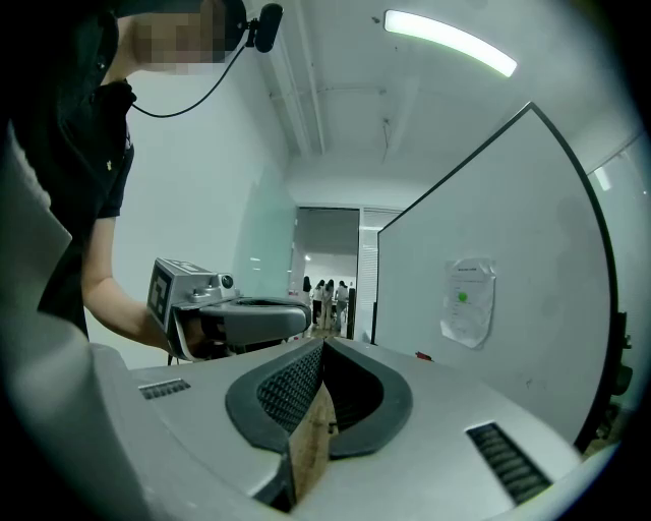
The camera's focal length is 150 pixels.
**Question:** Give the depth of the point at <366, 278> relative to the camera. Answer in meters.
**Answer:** 1.838 meters

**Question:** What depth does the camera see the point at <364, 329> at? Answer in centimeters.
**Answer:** 169.5 centimeters

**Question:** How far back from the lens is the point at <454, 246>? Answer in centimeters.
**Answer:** 47.6 centimeters

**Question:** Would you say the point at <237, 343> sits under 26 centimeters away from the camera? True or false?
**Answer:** true

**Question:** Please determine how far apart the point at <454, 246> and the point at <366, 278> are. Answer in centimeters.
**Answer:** 138.9 centimeters

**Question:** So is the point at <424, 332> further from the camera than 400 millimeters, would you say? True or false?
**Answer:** true

